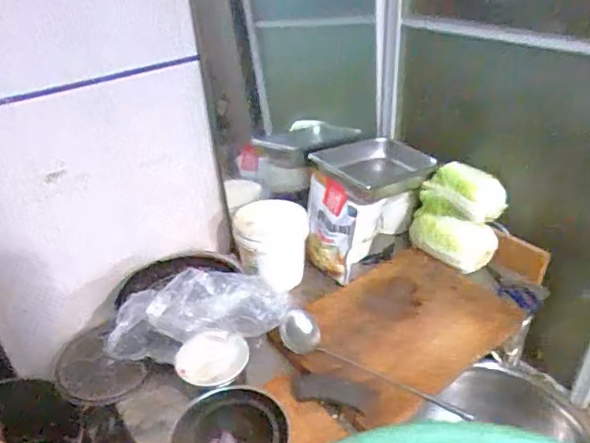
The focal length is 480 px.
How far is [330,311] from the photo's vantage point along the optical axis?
4.323 feet

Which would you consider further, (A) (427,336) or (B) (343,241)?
(B) (343,241)

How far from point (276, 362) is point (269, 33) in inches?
59.28

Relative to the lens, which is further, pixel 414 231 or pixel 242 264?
pixel 414 231

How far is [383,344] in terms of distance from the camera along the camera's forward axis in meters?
1.16

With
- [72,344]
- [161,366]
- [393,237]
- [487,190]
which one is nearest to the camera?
[161,366]

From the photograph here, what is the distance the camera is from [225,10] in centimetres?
220.2

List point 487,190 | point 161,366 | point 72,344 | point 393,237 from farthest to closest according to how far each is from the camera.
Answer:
point 393,237
point 487,190
point 72,344
point 161,366

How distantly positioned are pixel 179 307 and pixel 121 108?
52.0 cm

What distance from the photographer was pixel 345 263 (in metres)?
1.36

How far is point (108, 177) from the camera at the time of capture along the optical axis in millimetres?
1224

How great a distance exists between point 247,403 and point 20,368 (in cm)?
60.5

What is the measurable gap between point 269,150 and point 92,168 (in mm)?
592

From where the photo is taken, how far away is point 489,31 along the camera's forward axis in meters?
1.23

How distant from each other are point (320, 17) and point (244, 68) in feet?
2.13

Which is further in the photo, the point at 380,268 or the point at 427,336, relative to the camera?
the point at 380,268

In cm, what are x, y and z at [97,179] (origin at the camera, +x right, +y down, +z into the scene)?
(-48.6, -10.4, 119.2)

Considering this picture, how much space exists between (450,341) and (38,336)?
983 mm

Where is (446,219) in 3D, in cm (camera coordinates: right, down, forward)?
(45.0, -0.7, 144.3)

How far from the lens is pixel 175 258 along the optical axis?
53.26 inches

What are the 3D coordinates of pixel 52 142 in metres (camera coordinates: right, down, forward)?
(-0.558, -0.181, 1.117)

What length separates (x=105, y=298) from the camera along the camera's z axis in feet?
4.16

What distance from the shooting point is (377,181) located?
5.102ft
